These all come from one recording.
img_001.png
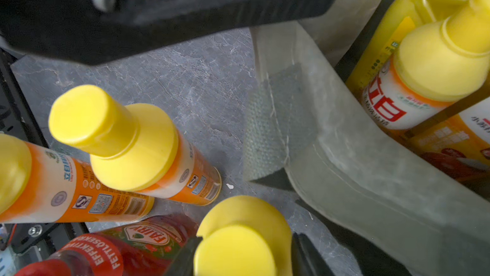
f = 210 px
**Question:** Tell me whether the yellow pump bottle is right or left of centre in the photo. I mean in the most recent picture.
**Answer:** right

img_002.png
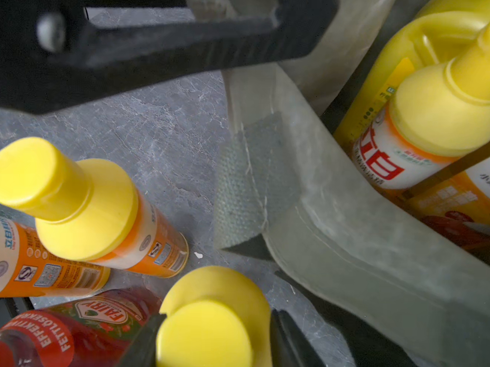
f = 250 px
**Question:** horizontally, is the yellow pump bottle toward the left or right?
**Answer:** right

